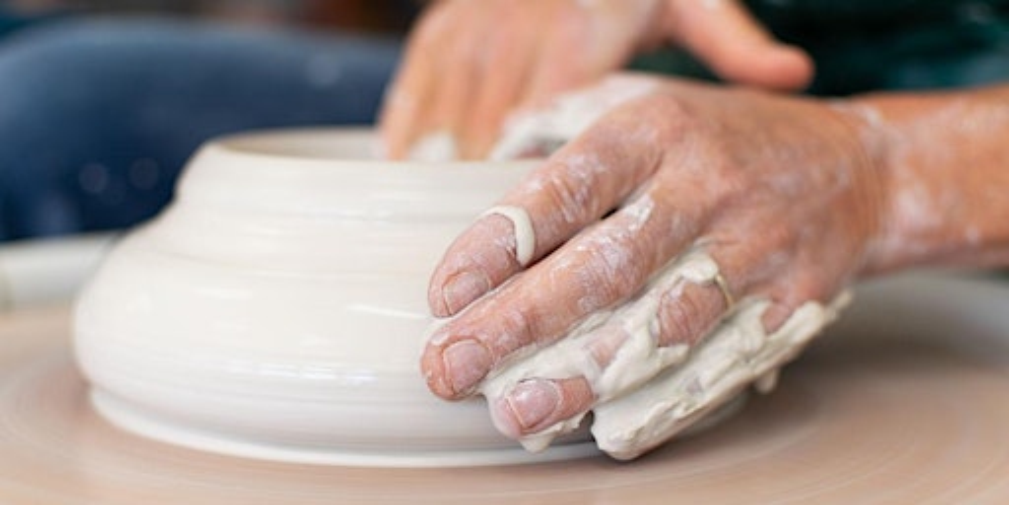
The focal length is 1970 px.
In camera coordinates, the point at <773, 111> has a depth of 82.9 centimetres.
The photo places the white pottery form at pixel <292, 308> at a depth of 75.3 centimetres.
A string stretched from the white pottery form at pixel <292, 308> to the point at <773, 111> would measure 22.4 centimetres.
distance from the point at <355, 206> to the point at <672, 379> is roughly 14.5 centimetres
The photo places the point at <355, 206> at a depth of 78.0 centimetres.
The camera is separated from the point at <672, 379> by 74.1 centimetres.
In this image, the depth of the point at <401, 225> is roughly 77.5 centimetres.
